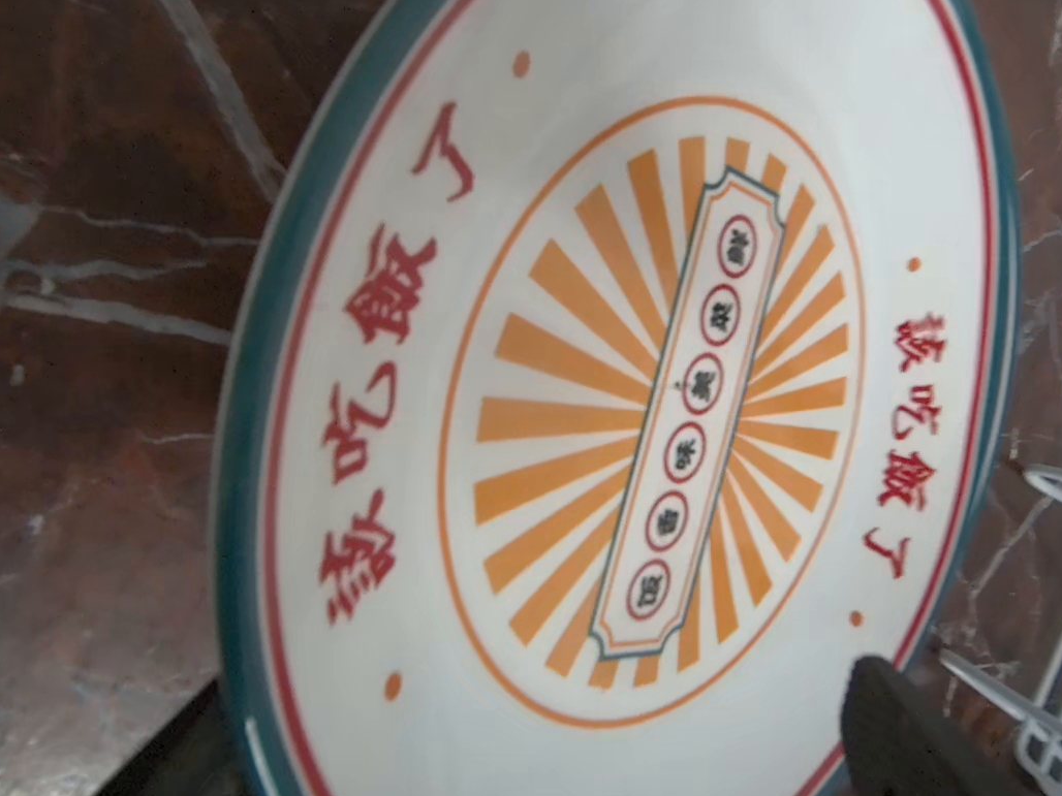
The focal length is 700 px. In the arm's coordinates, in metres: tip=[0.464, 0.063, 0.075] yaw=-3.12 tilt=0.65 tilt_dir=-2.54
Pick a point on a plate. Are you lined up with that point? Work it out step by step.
Plate: at (619, 370)
Where the gripper would land if it went straight down: (489, 619)
Error right in the picture ≈ 0.033 m
Error up in the picture ≈ 0.033 m
Picture right, in the arm's axes = (cos(yaw), sin(yaw)) = (cos(-3.12), sin(-3.12)) = (-1.000, -0.022)
Picture up, in the arm's axes = (-sin(yaw), cos(yaw)) = (0.022, -1.000)
Move = error right × picture right + error up × picture up = 0.033 × (-1.000, -0.022) + 0.033 × (0.022, -1.000) = (-0.032, -0.034) m
Target = tip + move = (0.464, 0.063) + (-0.032, -0.034) = (0.432, 0.029) m
Distance to move = √((-0.032)² + (-0.034)²) = 0.047 m
Lined up (within 0.02 m)? 0.047 ≥ 0.02, so no
